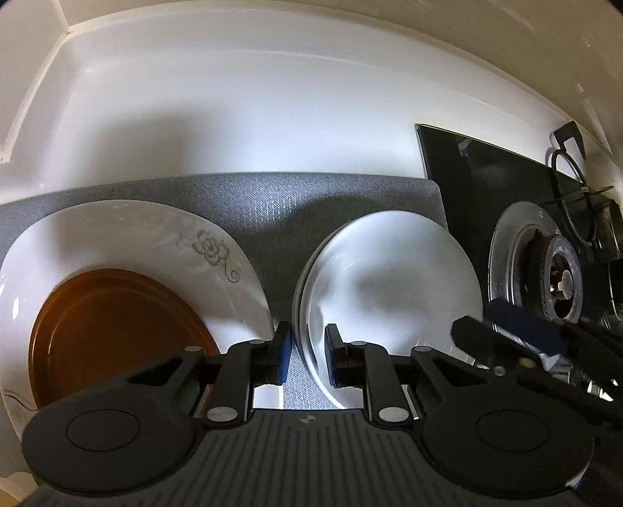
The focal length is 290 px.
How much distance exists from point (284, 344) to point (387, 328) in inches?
3.10

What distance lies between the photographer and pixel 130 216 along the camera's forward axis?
14.9cm

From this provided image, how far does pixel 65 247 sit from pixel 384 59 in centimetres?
33.0

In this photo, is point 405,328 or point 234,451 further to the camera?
point 405,328

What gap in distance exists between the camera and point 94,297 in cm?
15.1

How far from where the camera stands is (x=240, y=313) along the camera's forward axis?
0.162m

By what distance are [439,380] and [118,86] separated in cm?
31.8

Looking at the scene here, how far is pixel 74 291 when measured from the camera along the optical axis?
143 millimetres

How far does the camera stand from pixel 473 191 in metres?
0.258

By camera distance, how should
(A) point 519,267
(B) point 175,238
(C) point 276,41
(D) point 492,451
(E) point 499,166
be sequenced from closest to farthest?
(D) point 492,451 < (B) point 175,238 < (C) point 276,41 < (A) point 519,267 < (E) point 499,166

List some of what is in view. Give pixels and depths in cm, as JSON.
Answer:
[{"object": "amber-brown plate", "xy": [116, 332], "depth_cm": 15.4}, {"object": "grey mat", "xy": [272, 203], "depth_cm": 20.1}, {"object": "white bowls", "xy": [389, 288], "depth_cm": 17.0}]

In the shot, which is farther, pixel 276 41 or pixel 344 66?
pixel 344 66

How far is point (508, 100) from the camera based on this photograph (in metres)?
0.285

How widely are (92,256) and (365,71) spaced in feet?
0.970

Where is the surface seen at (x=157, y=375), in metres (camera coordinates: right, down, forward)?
(-0.047, 0.035, 0.076)

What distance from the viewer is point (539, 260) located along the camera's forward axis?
0.229m

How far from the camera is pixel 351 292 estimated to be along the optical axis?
6.53 inches

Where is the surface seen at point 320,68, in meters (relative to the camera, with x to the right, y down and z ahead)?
(0.011, -0.189, 0.242)
